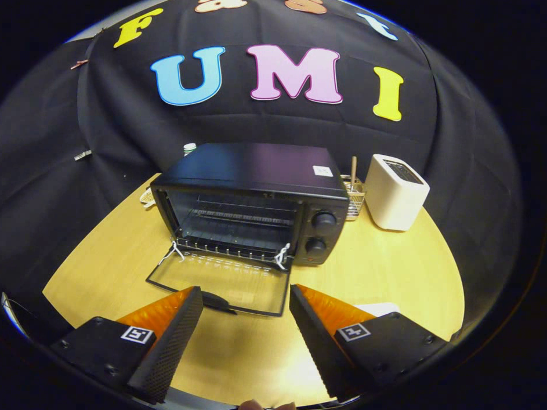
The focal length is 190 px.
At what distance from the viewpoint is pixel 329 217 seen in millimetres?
273

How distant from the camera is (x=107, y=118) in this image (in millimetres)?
555

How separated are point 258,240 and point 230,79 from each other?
2.223 ft

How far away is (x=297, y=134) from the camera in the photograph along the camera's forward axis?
718mm

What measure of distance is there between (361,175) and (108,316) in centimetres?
107.7

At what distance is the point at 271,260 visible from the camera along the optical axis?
0.333 m

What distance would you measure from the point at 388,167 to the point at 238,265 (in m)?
0.487

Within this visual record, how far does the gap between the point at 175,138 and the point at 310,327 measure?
0.886 m

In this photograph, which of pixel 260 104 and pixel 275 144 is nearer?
pixel 275 144

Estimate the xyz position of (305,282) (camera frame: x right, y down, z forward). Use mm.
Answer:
(68, 176, 348)

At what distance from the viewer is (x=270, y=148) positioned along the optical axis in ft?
1.399

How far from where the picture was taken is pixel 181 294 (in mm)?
111

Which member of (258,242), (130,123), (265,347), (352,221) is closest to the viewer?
(265,347)

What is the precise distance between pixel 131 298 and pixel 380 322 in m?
0.450

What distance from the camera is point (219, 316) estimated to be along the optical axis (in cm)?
28.1

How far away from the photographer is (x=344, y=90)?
585 millimetres

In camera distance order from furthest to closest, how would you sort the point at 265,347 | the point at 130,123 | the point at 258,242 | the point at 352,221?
the point at 130,123, the point at 352,221, the point at 258,242, the point at 265,347

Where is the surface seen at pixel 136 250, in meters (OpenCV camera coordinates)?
(-0.366, 0.141, 0.400)

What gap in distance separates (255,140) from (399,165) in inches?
21.78

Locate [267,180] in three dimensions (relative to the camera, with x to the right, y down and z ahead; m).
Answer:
(-0.009, -0.044, 0.297)

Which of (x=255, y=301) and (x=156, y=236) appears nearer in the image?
(x=255, y=301)

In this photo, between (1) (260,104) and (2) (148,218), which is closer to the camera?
(2) (148,218)

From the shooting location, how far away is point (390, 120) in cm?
64.4
